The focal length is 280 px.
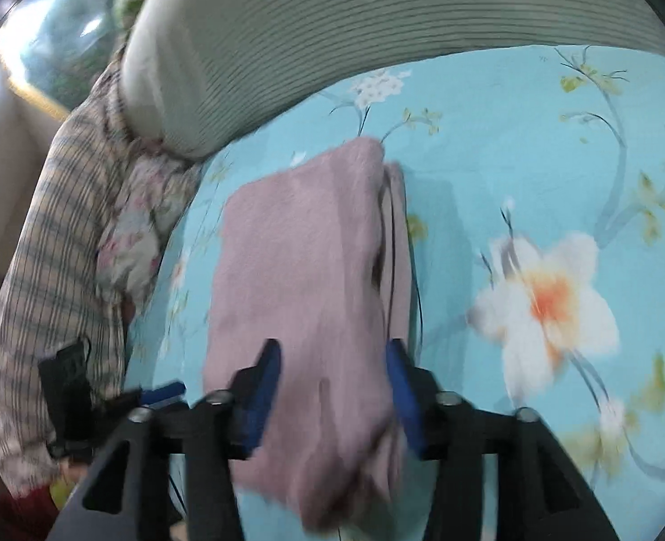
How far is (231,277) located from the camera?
0.863 ft

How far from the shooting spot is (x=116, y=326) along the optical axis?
1.858 ft

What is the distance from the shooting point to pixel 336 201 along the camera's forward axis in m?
0.199

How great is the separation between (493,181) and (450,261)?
6.7cm

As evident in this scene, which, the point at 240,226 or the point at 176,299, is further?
the point at 176,299

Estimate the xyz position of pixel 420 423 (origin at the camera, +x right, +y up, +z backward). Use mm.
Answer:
(26, -45, -70)

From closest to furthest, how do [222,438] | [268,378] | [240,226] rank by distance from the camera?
[222,438], [268,378], [240,226]

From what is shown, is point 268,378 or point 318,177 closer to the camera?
point 268,378

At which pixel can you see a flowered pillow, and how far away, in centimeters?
(128, 230), 54.7 centimeters

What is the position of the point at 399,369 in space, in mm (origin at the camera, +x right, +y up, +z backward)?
(25, -37, -97)

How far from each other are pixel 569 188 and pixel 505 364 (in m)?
0.119

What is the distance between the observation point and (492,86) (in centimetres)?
17.7

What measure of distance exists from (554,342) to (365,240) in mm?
131

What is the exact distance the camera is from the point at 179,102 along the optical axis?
1.300 feet

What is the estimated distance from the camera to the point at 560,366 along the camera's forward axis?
10.4cm

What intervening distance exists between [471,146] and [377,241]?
0.367 ft

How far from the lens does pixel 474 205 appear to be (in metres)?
0.171

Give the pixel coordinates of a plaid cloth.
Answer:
(52, 256)

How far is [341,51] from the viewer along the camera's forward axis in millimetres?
264
